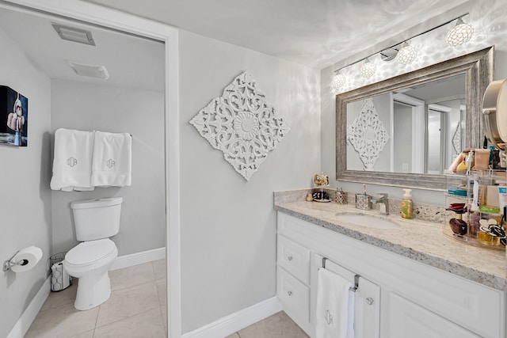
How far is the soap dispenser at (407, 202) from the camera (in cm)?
144.4
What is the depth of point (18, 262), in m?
1.480
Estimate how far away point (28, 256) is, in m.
1.535
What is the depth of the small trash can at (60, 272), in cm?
215.4
